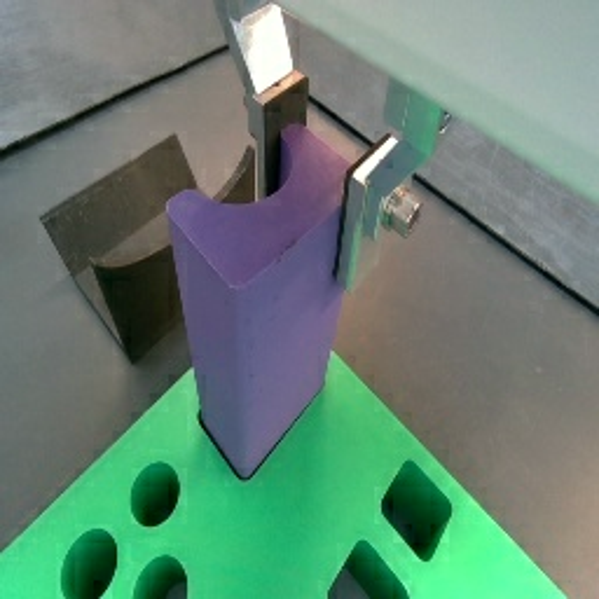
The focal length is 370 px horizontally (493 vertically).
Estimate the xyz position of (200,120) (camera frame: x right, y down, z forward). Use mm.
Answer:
(-101, -149, 399)

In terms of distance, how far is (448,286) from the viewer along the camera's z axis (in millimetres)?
307

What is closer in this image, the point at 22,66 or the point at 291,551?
the point at 291,551

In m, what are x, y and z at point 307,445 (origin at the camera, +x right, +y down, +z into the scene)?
(0.008, 0.053, 0.182)

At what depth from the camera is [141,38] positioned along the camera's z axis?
1.353 feet

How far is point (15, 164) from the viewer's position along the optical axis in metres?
0.34

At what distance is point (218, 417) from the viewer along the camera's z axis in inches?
6.11

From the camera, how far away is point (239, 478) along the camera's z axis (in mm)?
171

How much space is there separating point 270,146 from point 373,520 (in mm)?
130

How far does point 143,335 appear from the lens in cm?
24.9

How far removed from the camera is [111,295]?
0.22m

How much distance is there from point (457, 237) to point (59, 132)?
1.317ft

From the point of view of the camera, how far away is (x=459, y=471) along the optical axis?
0.759 feet

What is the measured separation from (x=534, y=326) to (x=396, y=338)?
118 mm

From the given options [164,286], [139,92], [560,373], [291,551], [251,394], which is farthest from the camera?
[139,92]

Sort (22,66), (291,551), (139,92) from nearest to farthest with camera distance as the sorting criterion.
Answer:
(291,551)
(22,66)
(139,92)

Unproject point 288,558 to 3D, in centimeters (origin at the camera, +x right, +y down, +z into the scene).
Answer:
(-0.2, 8.3, 15.7)

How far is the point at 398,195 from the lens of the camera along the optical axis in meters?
0.11

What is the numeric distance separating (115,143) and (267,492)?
1.051 feet

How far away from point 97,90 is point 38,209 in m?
0.13

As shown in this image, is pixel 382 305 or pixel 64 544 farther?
pixel 382 305

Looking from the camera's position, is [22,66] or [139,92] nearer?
[22,66]

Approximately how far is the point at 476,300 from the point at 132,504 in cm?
27.2
